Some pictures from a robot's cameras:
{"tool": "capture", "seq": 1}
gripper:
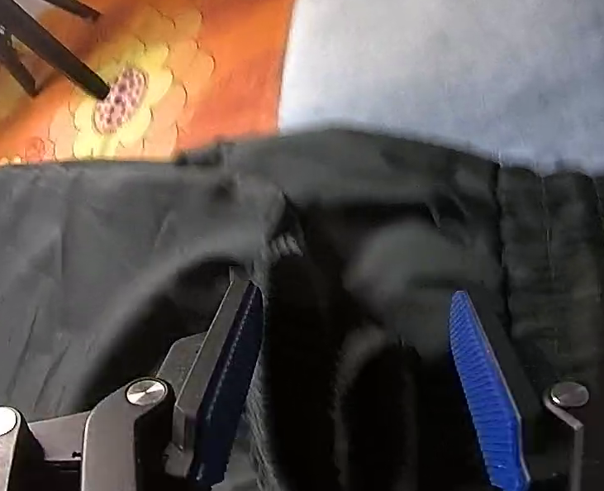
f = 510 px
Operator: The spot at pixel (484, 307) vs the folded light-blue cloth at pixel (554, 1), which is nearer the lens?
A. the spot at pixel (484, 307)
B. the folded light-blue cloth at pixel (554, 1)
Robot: A
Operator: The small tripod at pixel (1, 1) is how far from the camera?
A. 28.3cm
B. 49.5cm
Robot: A
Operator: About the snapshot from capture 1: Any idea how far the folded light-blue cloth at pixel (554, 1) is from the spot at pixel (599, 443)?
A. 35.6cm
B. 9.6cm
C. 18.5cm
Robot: C
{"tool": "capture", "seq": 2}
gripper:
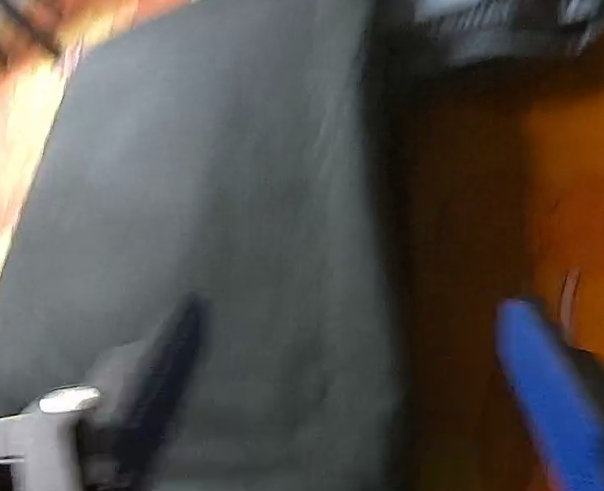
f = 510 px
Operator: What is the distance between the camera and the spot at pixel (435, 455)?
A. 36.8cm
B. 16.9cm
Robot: B
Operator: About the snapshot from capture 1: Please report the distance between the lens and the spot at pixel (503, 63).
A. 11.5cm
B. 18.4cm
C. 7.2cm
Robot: B
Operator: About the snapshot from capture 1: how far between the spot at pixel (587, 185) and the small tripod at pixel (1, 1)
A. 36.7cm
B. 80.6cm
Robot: A
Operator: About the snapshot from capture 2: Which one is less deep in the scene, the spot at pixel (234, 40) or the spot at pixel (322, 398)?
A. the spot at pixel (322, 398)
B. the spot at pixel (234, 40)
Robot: A
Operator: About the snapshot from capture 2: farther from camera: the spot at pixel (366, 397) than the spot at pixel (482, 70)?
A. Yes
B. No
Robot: B
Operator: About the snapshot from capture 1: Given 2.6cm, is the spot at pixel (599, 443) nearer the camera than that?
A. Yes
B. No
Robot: B
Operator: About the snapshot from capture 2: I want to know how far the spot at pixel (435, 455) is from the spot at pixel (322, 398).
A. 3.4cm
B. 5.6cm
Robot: B
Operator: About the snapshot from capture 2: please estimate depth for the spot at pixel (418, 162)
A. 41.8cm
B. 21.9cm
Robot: B
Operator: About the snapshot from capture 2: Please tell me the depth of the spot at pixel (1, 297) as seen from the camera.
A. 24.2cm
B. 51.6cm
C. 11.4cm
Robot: A
